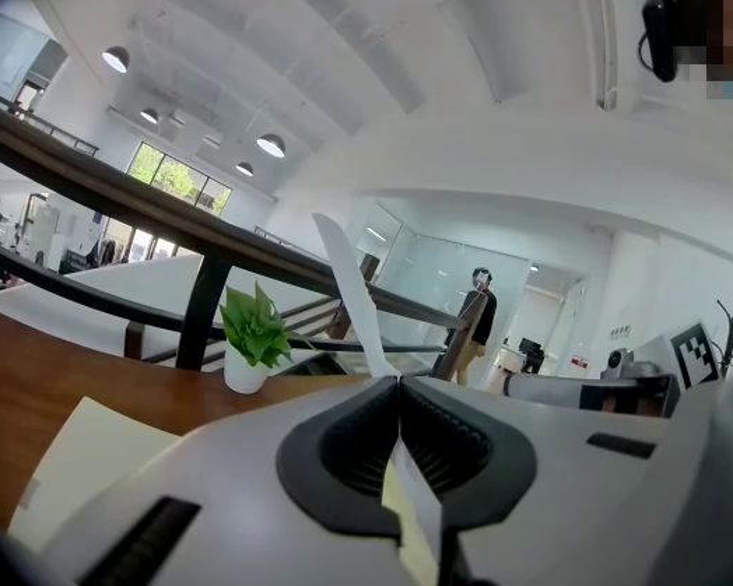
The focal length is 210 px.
<question>How far is the point at <224, 281> from where the picture was taken?</question>
<answer>0.4 metres.</answer>
<question>I want to know how far the point at <564, 357> is from the point at <224, 281>.</question>
<answer>3.3 metres.</answer>
<question>is the point at <364, 169> nearer to camera compared to the point at <564, 357>
(yes/no)</question>
<answer>No.</answer>
<question>between the point at <259, 176> and the point at <414, 290> which is further from camera</question>
<answer>The point at <259, 176>.</answer>
<question>What's the distance to the point at <484, 102> from the camera position?</question>
<answer>1.8 metres.</answer>
